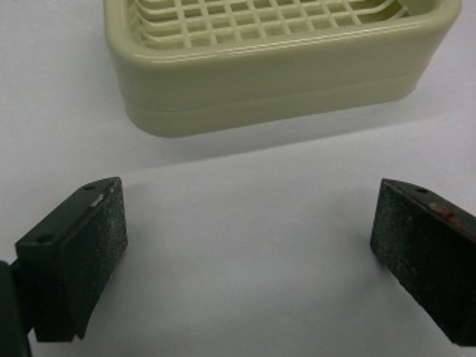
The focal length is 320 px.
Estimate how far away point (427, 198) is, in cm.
7.3
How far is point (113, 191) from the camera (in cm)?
8.3
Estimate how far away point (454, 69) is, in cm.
13.7
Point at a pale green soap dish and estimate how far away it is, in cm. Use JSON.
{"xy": [274, 66], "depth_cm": 10.3}
